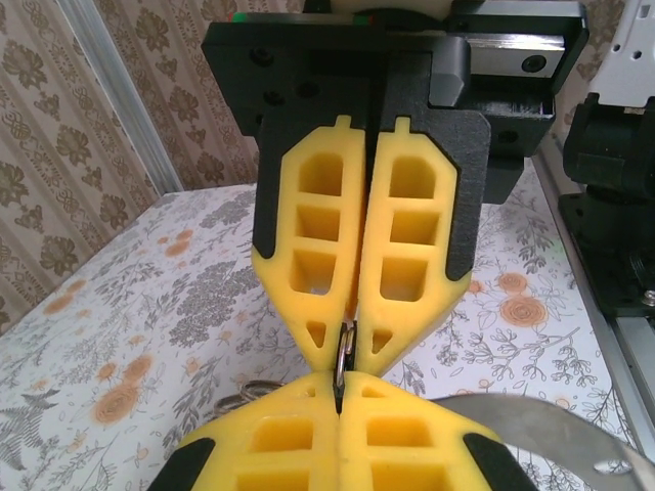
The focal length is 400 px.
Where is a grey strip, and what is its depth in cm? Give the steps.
Location: (139, 132)
Edge pixels: (109, 101), (136, 87)
Span in the image = √((136 − 109)² + (101 − 87)²) = 30 px
True span ≈ 5.7 cm
Depth = focal length × true span / span in the image = 400 × 5.7 / 30 = 76.0 cm
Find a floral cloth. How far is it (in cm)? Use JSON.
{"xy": [121, 363], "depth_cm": 43.6}
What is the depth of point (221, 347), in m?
0.42
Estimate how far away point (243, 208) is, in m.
0.69
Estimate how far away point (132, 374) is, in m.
0.42
